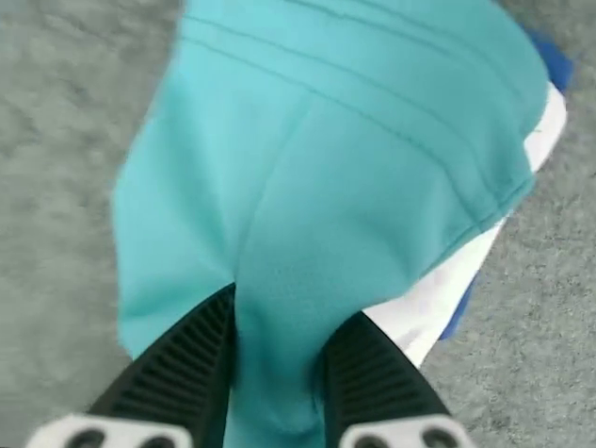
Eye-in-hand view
[request] Estimate how far from the lens the white shirt at (459, 291) is. [centimeters] Roughly is fine.
[reply] 20
[request] Estimate how far from the lens the spot at pixel (1, 74) is. [centimeters] Roughly is fine.
[reply] 20
[request] Check the photo: how much farther is the spot at pixel (510, 257) than the spot at pixel (445, 303), in centimeters? Roughly is fine.
[reply] 5
